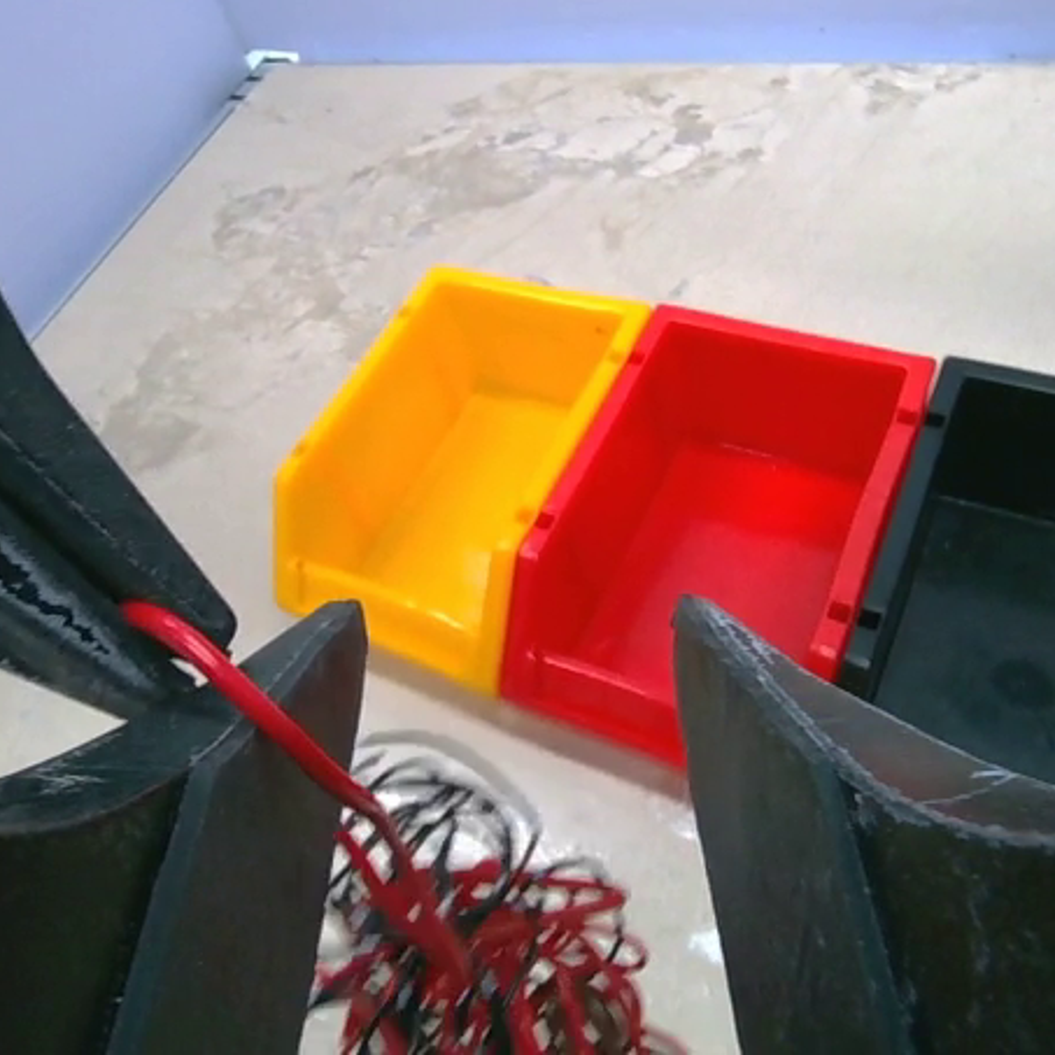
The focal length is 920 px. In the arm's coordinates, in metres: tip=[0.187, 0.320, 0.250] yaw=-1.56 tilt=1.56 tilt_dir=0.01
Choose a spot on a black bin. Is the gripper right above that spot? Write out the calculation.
Black bin: at (1051, 622)
Where the gripper would land: (679, 963)
Offset right in the picture: about 0.162 m
Offset up in the picture: about 0.114 m
Picture right, in the arm's axes = (cos(yaw), sin(yaw)) = (cos(-1.56), sin(-1.56)) = (0.011, -1.000)
Picture up, in the arm's axes = (-sin(yaw), cos(yaw)) = (1.000, 0.011)
Move = offset right * picture right + offset up * picture up = 0.162 * (0.011, -1.000) + 0.114 * (1.000, 0.011) = (0.116, -0.161) m
Target = tip + move = (0.187, 0.320) + (0.116, -0.161) = (0.303, 0.159) m
Length of the move = sqrt(0.116^2 + (-0.161)^2) = 0.198 m
Lined up (within 0.02 m)? 0.198 >= 0.02, so no
